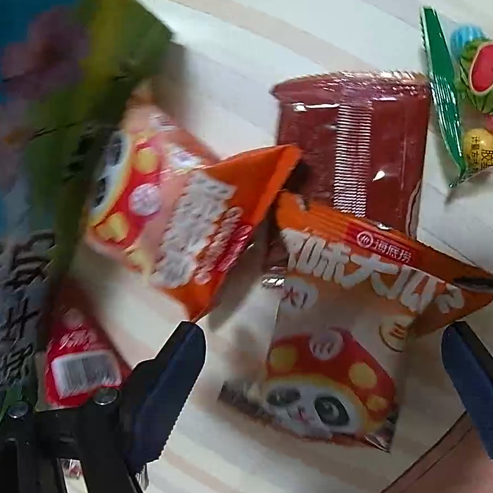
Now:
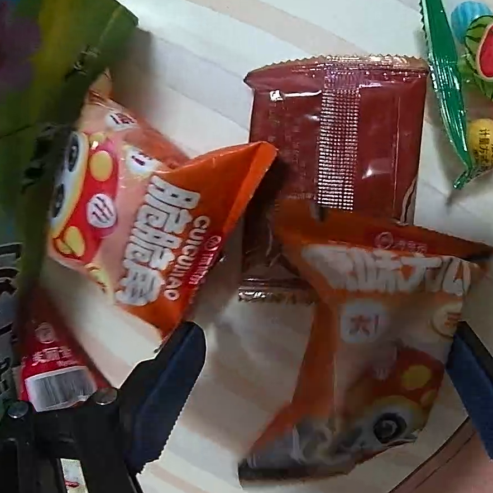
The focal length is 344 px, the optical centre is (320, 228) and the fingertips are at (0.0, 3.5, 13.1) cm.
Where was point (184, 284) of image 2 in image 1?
[215, 269]
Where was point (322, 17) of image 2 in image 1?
[338, 36]
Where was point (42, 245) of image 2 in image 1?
[77, 237]
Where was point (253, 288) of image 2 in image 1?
[276, 276]
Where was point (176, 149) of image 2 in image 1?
[209, 151]
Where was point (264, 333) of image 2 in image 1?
[281, 320]
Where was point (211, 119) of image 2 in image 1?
[241, 126]
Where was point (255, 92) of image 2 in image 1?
[280, 103]
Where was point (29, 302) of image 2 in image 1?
[58, 291]
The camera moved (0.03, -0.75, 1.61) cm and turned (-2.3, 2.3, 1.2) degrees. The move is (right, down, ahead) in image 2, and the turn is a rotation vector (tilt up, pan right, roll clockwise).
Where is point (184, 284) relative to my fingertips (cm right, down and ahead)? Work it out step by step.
Match in image 1: (215, 269)
Lens distortion: small
With the camera's turn undone = (215, 269) rotated by (2.3, -2.3, -1.2) degrees = (201, 258)
Disparity in y = 258 - 284 = -26 px
Pixels from centre = 258 - 228 = 30 px
Depth = (focal length * move down - pixels from centre * move ahead) / disparity = (344 * (-0.75) - 30 * 1.61) / (-26) = (-258 - 48.3) / (-26) = -306.3 / (-26) = 11.8 cm
Right of the camera ~ -5.0 cm
Down from the camera ~ 2.1 cm
Offset = (right, down, depth) - fingertips = (-5.0, 2.1, 11.8) - (0.0, 3.5, 13.1) = (-5.0, -1.4, -1.3) cm
Between the fingers? no
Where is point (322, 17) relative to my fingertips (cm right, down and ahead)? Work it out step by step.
Match in image 1: (338, 36)
Lens distortion: too large to triangulate
Depth ~ 11.4 cm
Right of the camera ~ 0.1 cm
Down from the camera ~ -8.1 cm
Offset = (right, down, depth) - fingertips = (0.1, -8.1, 11.4) - (0.0, 3.5, 13.1) = (0.1, -11.6, -1.7) cm
Between the fingers? no
